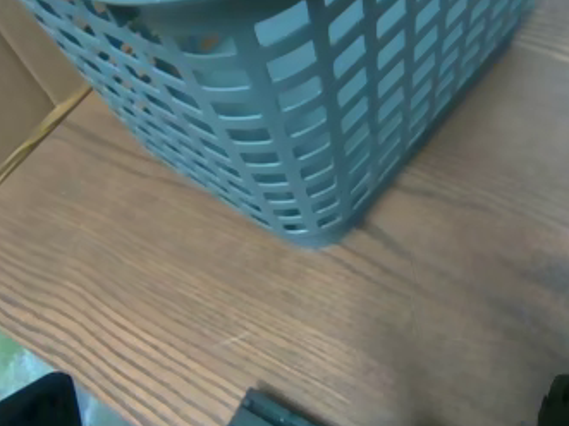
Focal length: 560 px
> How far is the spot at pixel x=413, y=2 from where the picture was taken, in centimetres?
29.3 cm or so.
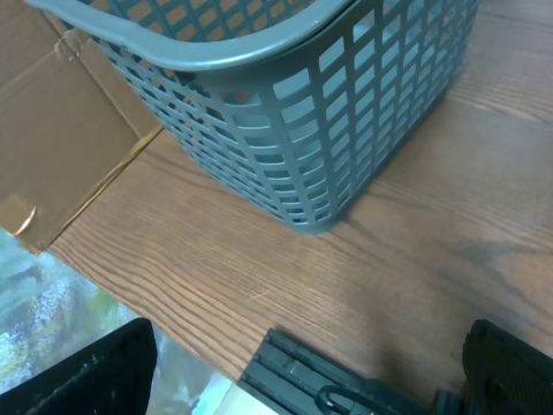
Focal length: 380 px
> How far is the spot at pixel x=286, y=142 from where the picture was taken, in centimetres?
27.2 cm or so.
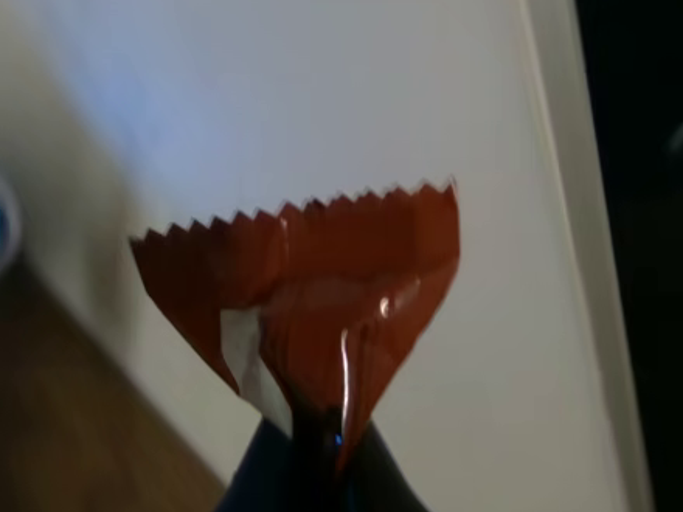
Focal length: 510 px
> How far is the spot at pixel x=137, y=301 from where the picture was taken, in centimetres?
34.9 cm or so.
